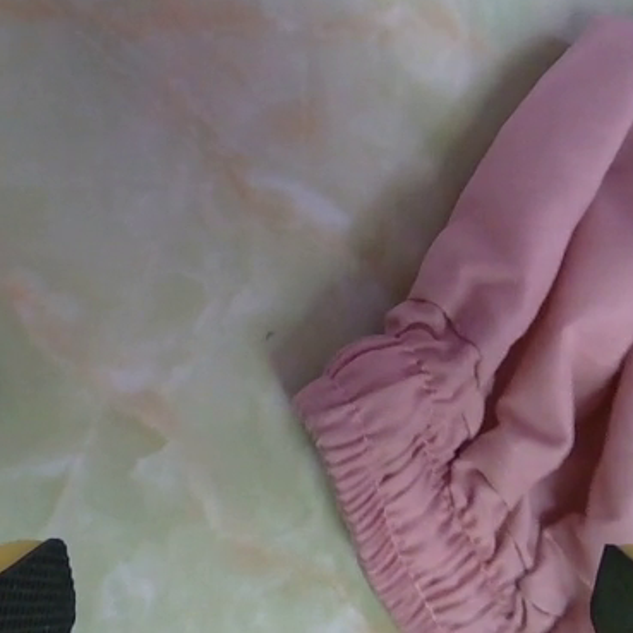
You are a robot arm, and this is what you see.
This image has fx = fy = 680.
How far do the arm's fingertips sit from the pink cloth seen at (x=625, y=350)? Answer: The gap is 107 millimetres.
